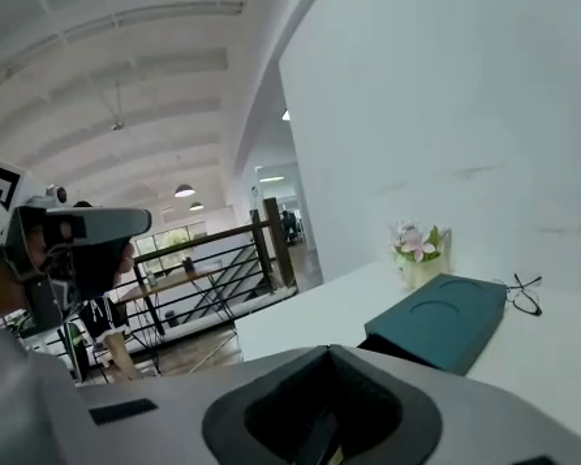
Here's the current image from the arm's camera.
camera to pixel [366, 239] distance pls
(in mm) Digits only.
822
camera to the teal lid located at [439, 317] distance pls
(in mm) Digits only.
234
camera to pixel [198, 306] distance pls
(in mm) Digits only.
2242
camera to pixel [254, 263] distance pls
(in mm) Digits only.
2460
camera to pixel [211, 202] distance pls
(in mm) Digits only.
5849
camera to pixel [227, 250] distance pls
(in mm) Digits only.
2298
